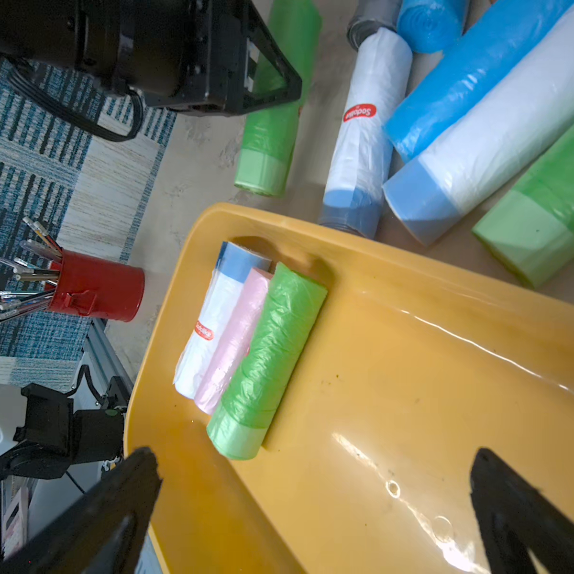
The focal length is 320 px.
Query: The blue roll at (515, 22), the shallow yellow-orange tray at (445, 363): which is nearer to the fingertips?
Result: the shallow yellow-orange tray
